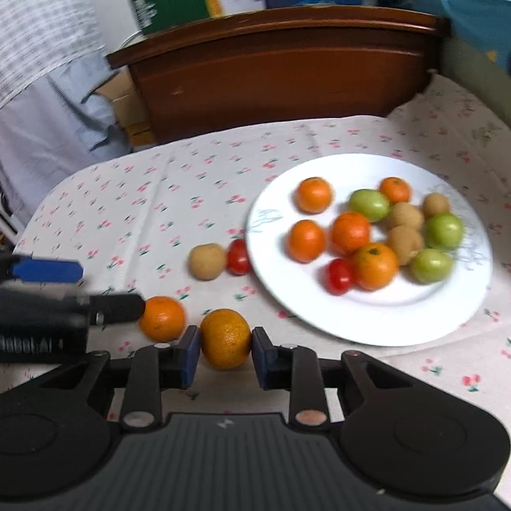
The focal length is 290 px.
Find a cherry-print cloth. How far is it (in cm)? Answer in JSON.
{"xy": [131, 217], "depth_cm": 30.6}
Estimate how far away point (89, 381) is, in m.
0.069
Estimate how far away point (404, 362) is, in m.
0.145
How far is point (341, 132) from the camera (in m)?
0.322
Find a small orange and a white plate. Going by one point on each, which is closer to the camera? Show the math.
Small orange: pixel (306, 243), depth ~ 19.3 cm
White plate: pixel (406, 313), depth ~ 15.8 cm
Comparison: 15.8 < 19.3
Closer to the camera: white plate
